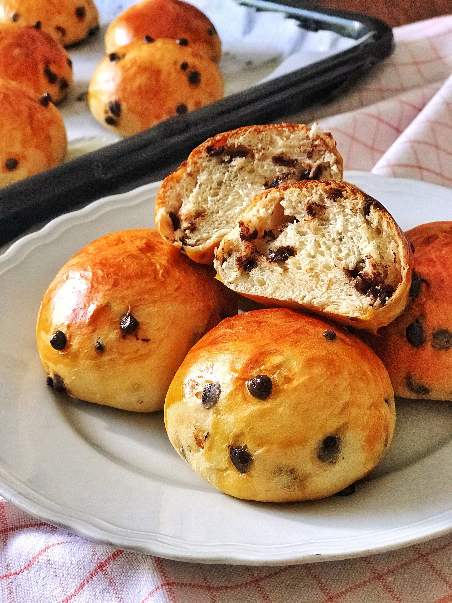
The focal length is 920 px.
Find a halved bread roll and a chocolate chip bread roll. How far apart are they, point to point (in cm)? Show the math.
Halved bread roll: at (320, 254), depth ≈ 37.9 cm
Chocolate chip bread roll: at (280, 408), depth ≈ 33.4 cm
Difference in the image plane ≈ 6.1 cm
Depth difference = 37.9 − 33.4 = 4.5 cm
Distance = √(difference in the image plane² + depth difference²) = √(6.1² + 4.5²) = 7.6 cm
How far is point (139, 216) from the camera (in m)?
0.493
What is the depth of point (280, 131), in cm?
41.8
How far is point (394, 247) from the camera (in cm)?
36.2
